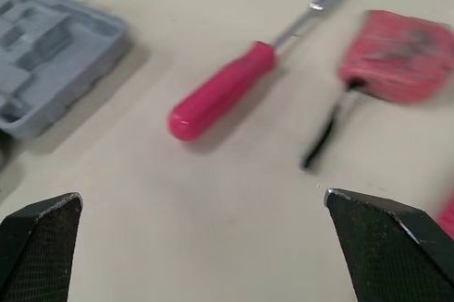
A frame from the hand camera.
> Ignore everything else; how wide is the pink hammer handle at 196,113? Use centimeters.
Around 2.2 centimeters, I'd say.
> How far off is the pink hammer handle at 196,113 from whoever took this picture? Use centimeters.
The depth is 21.2 centimeters.
